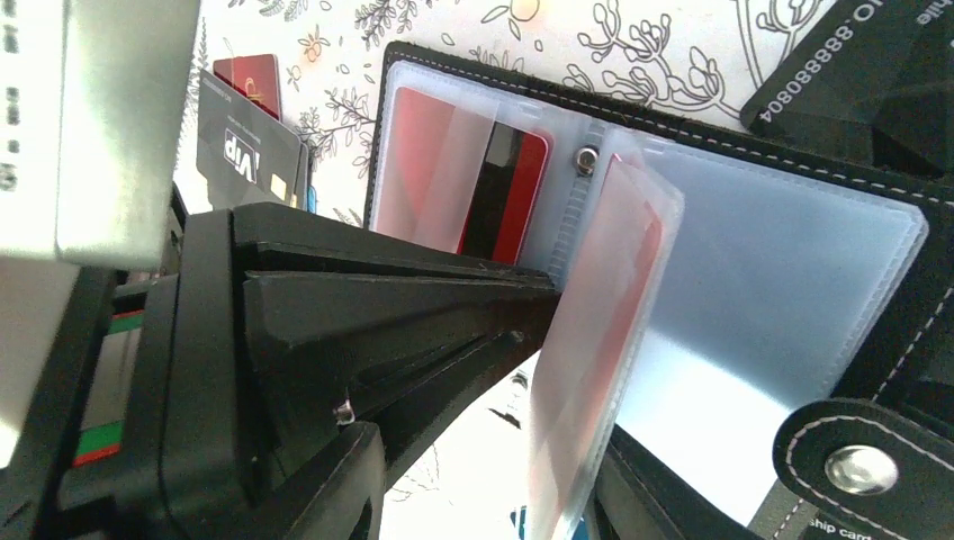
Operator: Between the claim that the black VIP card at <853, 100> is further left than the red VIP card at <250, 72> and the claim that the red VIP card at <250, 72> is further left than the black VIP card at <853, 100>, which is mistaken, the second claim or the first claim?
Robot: The first claim
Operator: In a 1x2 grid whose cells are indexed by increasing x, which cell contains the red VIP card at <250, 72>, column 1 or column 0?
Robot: Column 0
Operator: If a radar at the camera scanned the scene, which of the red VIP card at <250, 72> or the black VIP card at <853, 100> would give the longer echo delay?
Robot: The red VIP card
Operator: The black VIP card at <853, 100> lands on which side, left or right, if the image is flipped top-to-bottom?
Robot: Right
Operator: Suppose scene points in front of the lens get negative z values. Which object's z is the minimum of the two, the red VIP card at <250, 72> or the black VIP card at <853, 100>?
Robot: The red VIP card
